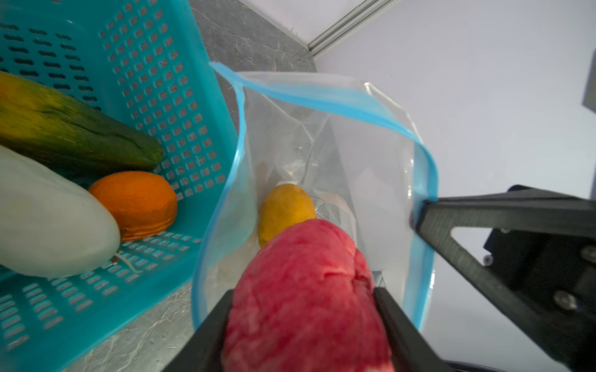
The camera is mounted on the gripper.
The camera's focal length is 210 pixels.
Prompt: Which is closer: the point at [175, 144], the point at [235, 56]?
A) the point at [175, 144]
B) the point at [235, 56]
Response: A) the point at [175, 144]

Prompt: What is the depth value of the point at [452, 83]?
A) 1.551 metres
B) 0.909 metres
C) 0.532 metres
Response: C) 0.532 metres

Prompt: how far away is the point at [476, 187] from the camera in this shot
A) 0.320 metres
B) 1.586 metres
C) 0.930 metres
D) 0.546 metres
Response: D) 0.546 metres

